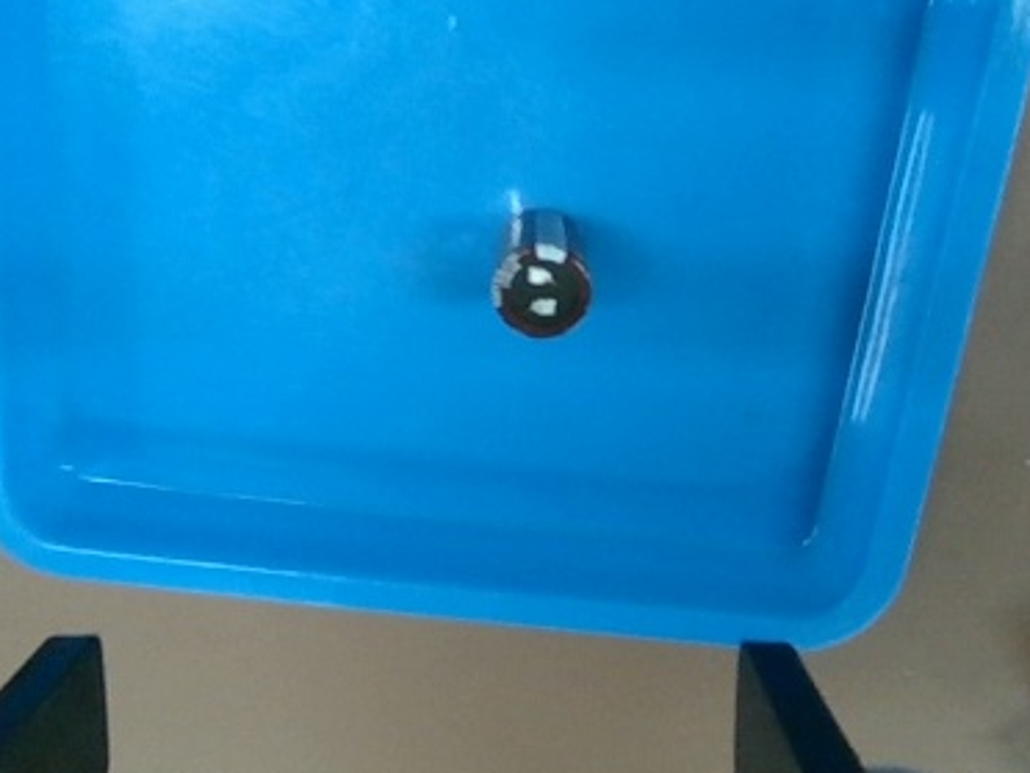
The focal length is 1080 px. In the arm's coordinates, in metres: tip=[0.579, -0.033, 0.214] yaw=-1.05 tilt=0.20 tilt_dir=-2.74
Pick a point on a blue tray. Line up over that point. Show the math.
Blue tray: at (272, 54)
Where the gripper would land: (471, 291)
Offset right in the picture ≈ -0.063 m
Offset up in the picture ≈ 0.083 m
Picture right, in the arm's axes = (cos(yaw), sin(yaw)) = (cos(-1.05), sin(-1.05)) = (0.498, -0.867)
Picture up, in the arm's axes = (-sin(yaw), cos(yaw)) = (0.867, 0.498)
Move = offset right × picture right + offset up × picture up = -0.063 × (0.498, -0.867) + 0.083 × (0.867, 0.498) = (0.041, 0.096) m
Target = tip + move = (0.579, -0.033) + (0.041, 0.096) = (0.620, 0.063) m
Length of the move = √(0.041² + 0.096²) = 0.104 m
Lined up before moving (within 0.02 m)? 0.104 ≥ 0.02, so no
